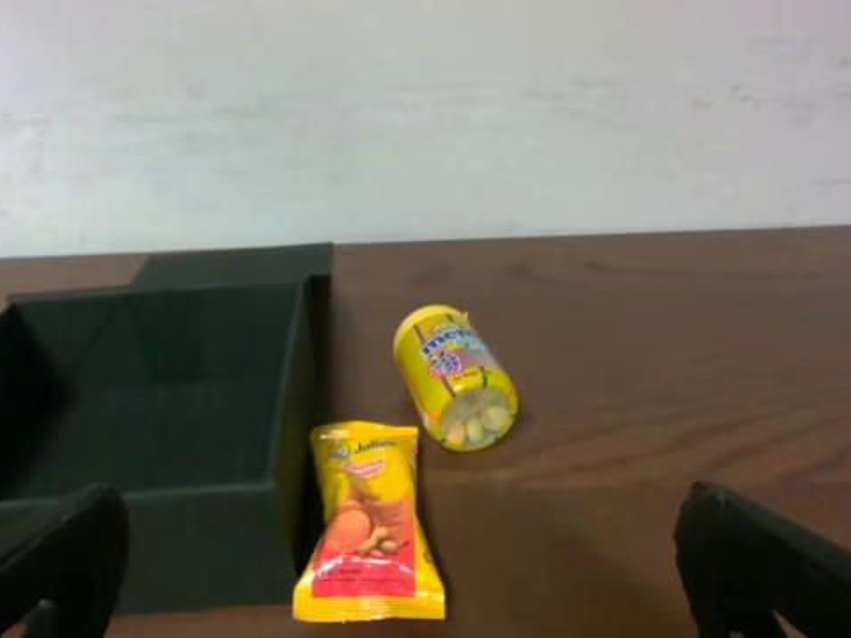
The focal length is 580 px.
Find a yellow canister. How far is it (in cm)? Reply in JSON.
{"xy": [460, 383], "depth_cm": 31.3}
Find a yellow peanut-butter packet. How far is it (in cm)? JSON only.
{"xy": [369, 582], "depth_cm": 24.9}
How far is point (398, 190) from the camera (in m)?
0.591
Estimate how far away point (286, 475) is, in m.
0.248
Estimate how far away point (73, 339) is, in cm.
38.4
